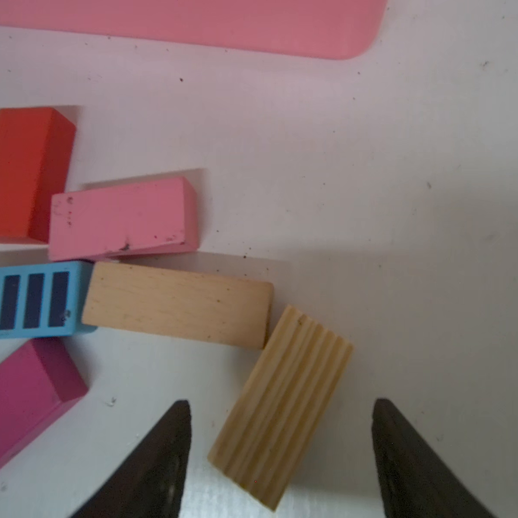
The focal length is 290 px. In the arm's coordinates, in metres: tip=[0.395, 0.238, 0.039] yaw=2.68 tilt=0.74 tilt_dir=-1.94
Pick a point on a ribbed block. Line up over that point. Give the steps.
Ribbed block: at (299, 358)
Where the gripper would land: (280, 411)
Offset right in the picture ≈ 0.007 m
Offset up in the picture ≈ 0.018 m
Picture right, in the arm's axes = (cos(yaw), sin(yaw)) = (cos(2.68), sin(2.68)) = (-0.895, 0.445)
Picture up, in the arm's axes = (-sin(yaw), cos(yaw)) = (-0.445, -0.895)
Move = offset right * picture right + offset up * picture up = 0.007 * (-0.895, 0.445) + 0.018 * (-0.445, -0.895) = (-0.014, -0.013) m
New position = tip + move = (0.395, 0.238) + (-0.014, -0.013) = (0.381, 0.225) m
Distance to move = sqrt((-0.014)^2 + (-0.013)^2) = 0.019 m
Lined up to begin with (within 0.02 m)? 0.019 < 0.02, so yes
